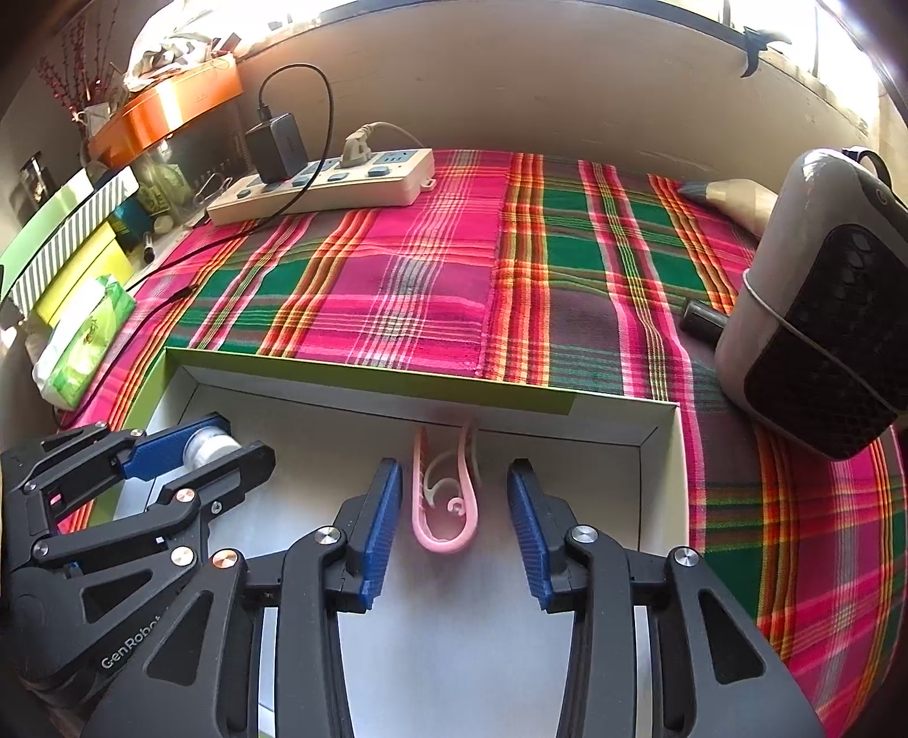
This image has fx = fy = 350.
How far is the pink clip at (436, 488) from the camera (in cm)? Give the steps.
Real span ≈ 2.1 cm
Endpoints: (412, 488), (474, 489)
Span in pixels = √((474 − 412)² + (489 − 488)²) = 62 px
Distance from the camera = focal length × real span / span in pixels = 350 × 2.1 / 62 = 11.9 cm
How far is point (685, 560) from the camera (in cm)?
6.1
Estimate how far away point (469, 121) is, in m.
0.339
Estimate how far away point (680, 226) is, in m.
0.221
